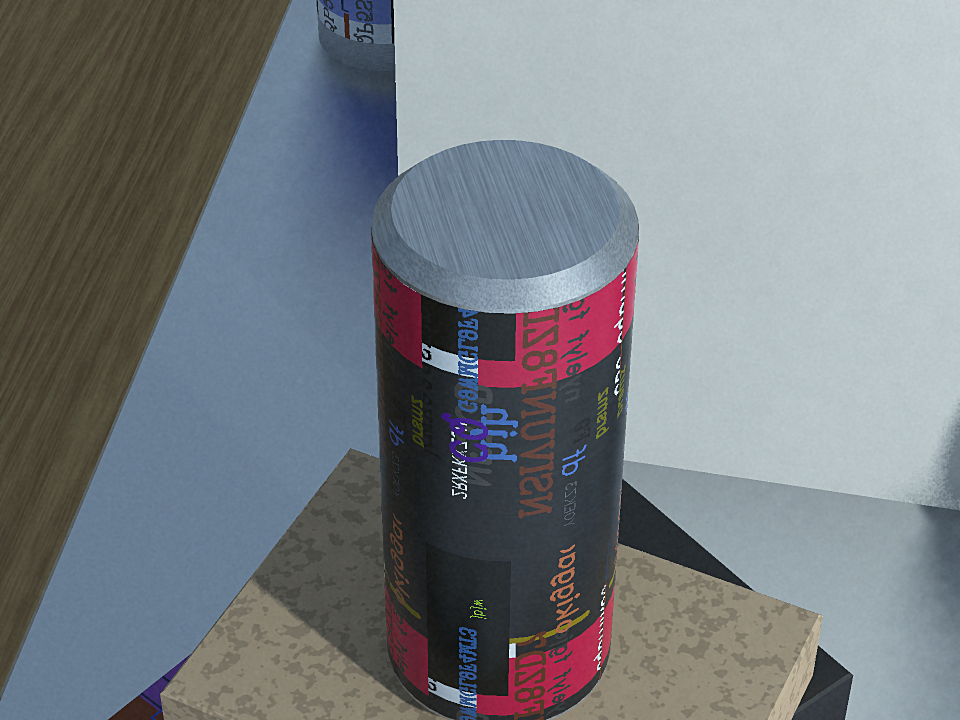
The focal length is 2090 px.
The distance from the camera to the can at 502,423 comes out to 414 mm.
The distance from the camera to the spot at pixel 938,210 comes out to 683 mm.
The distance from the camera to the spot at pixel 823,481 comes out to 773 mm.
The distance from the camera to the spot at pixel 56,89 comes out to 2436 mm.
